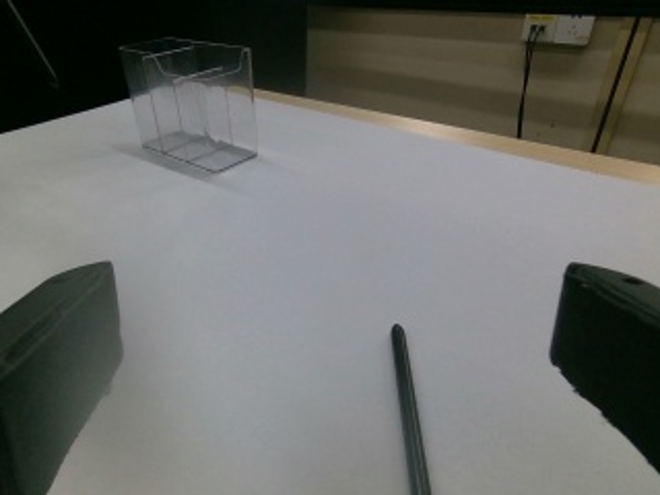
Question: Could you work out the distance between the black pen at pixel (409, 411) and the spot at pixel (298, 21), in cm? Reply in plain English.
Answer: The spot at pixel (298, 21) lies at a distance from the black pen at pixel (409, 411) of about 143.9 centimetres.

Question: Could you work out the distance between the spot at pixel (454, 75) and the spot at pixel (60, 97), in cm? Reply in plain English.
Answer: The spot at pixel (60, 97) lies at a distance from the spot at pixel (454, 75) of about 116.3 centimetres.

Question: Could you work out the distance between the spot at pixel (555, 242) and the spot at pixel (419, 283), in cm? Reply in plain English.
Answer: The spot at pixel (419, 283) lies at a distance from the spot at pixel (555, 242) of about 10.5 centimetres.

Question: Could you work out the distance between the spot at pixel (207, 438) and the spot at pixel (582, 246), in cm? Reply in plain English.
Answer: The spot at pixel (582, 246) lies at a distance from the spot at pixel (207, 438) of about 25.9 centimetres.

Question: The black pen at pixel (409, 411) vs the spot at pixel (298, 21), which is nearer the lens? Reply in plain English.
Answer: The nearer to the camera, of the black pen at pixel (409, 411) and the spot at pixel (298, 21), is the black pen at pixel (409, 411).

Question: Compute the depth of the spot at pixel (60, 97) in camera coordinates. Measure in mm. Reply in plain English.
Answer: The spot at pixel (60, 97) lies at roughly 861 millimetres from the camera.

